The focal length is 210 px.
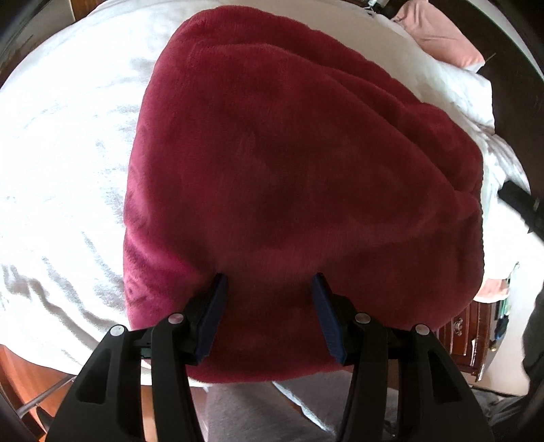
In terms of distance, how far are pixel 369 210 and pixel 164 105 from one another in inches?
5.77

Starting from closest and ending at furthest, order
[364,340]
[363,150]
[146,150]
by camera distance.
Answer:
[364,340]
[146,150]
[363,150]

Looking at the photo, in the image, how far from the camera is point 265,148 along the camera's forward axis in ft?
0.38

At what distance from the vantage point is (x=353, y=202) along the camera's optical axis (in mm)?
125

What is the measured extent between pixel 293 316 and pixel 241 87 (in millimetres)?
145

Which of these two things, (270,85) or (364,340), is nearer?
(364,340)

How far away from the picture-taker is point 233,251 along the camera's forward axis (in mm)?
110

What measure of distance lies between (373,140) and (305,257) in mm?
97

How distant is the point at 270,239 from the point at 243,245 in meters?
0.01

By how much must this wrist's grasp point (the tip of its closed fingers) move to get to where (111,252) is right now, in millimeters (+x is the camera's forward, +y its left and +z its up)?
(21, 146, 11)

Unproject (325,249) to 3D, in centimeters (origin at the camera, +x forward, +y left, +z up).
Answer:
(11.9, -3.2, -1.3)

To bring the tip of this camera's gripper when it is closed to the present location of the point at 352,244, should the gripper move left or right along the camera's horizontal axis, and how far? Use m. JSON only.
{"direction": "right", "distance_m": 0.051}

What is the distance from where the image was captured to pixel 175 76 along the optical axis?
0.10 metres

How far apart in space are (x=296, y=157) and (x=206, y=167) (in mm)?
53

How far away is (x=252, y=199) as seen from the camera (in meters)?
0.11

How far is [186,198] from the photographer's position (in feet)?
0.34

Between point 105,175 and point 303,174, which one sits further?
point 105,175

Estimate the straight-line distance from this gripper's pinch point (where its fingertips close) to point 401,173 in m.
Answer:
0.12

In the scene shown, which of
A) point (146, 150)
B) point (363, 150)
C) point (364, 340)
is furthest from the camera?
point (363, 150)

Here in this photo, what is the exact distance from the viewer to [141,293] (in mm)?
97

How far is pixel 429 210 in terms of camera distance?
0.437ft

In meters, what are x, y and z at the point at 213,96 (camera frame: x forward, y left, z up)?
(0.108, 0.035, 0.080)

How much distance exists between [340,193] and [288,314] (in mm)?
80

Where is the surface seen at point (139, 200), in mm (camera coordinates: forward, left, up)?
(101, 73, 14)

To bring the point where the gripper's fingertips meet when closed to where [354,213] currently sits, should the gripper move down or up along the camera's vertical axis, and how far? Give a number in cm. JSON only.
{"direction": "up", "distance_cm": 4.3}

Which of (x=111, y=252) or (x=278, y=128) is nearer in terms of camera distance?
(x=278, y=128)

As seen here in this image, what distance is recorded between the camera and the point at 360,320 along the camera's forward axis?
0.230 ft
